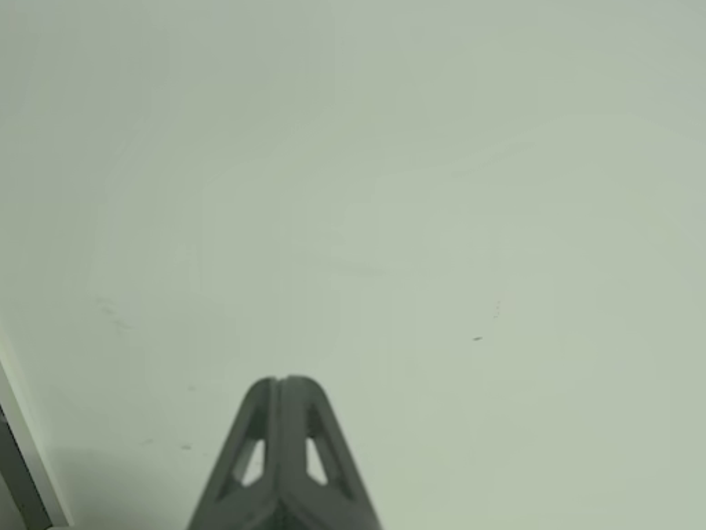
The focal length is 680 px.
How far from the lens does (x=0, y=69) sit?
57.3 cm

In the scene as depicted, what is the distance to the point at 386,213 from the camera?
0.64 meters

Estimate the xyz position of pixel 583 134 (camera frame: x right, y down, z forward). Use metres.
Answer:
(0.192, -0.106, 0.611)

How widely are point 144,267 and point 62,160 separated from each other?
0.12 meters

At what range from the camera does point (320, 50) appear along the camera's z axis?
0.58m

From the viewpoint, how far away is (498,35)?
585 millimetres

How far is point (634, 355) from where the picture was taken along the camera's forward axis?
65.6cm

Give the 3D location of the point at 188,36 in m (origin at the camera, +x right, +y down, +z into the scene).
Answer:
(-0.135, -0.186, 0.574)

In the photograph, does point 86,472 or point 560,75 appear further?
point 86,472

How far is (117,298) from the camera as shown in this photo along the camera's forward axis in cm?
66.0

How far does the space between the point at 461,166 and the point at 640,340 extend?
0.770ft

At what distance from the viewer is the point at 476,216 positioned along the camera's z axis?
639mm

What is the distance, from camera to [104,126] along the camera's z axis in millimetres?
597

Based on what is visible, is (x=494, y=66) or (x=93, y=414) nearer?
(x=494, y=66)

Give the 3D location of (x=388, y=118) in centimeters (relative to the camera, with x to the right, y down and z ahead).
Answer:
(2.9, -12.3, 60.8)

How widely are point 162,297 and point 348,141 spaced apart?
0.23 m

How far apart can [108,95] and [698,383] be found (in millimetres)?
602

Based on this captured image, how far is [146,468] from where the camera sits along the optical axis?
74.3 cm

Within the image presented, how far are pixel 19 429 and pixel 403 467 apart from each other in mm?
435

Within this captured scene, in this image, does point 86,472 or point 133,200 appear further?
point 86,472

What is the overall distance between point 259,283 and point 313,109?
169mm
